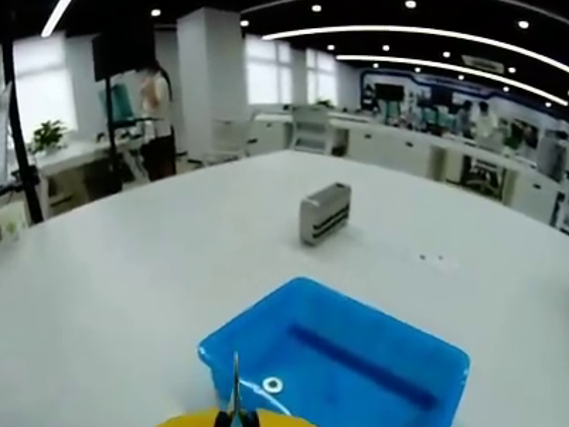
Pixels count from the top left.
What depth would a depth sensor at the camera report for the spot at (96, 235)?
~453 millimetres

Order the spot at (404, 289) and the spot at (190, 57) by distance to the camera: which is closest?
the spot at (404, 289)

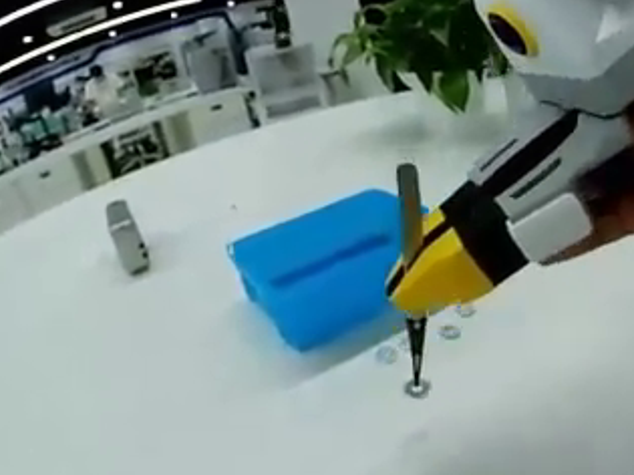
What depth would a depth sensor at the camera report for the spot at (29, 19)?
~3820 millimetres

Order the spot at (598, 431) and the spot at (97, 306) by distance to the camera: which is closest?
the spot at (598, 431)

